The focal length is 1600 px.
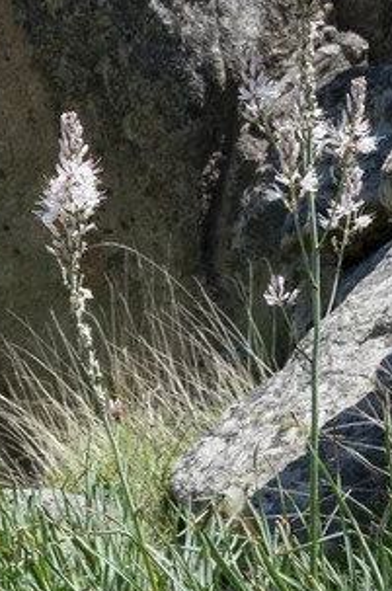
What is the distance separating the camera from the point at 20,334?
10168 millimetres

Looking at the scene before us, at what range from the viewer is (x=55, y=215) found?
9.93 feet

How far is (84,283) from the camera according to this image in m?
9.95

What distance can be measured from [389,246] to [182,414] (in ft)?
4.03

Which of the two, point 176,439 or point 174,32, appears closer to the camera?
point 176,439

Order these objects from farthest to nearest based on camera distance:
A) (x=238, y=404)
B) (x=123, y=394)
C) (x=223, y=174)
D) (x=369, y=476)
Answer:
1. (x=223, y=174)
2. (x=123, y=394)
3. (x=238, y=404)
4. (x=369, y=476)

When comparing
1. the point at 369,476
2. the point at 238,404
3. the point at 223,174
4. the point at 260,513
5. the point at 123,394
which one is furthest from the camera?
the point at 223,174

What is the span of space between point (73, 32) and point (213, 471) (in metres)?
4.33

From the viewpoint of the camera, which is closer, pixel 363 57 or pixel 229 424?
pixel 229 424

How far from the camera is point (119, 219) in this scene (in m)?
9.70

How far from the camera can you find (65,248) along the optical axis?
3030 millimetres

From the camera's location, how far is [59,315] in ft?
33.3

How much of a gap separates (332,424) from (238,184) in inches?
155

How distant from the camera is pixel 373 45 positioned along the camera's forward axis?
10041mm

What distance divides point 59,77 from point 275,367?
8.24 ft

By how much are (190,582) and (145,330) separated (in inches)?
242

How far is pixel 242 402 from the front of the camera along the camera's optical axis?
6.52 m

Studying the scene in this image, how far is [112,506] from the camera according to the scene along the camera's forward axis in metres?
4.90

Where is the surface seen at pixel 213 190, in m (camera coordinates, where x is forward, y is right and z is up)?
(9.61, 0.11, 0.63)

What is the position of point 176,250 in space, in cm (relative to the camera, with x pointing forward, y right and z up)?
(959, -12, 27)

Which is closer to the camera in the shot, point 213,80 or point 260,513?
point 260,513

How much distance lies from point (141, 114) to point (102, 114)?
0.25 meters

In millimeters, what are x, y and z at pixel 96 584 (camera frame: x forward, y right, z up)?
(3656, -229, -664)
